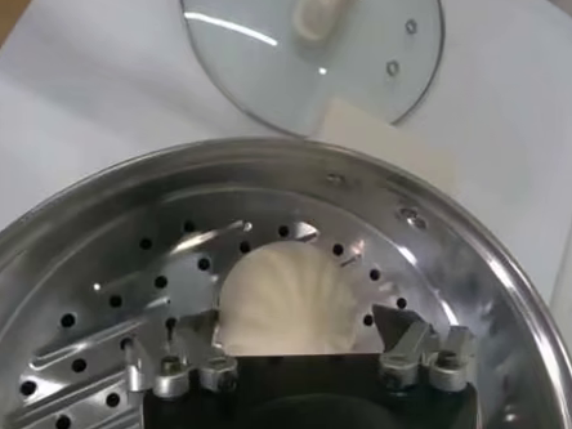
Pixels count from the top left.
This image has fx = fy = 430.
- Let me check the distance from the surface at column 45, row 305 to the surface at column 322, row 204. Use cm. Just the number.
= 16.9
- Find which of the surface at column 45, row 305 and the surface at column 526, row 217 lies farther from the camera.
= surface at column 526, row 217
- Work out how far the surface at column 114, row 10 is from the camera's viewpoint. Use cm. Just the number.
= 39.1
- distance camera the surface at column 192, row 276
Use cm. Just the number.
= 25.1
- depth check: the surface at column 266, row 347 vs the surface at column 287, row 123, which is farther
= surface at column 287, row 123
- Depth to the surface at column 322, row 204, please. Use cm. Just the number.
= 26.0
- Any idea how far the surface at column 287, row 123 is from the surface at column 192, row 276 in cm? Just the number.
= 21.3
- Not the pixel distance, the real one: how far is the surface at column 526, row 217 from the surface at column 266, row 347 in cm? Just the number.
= 37.8
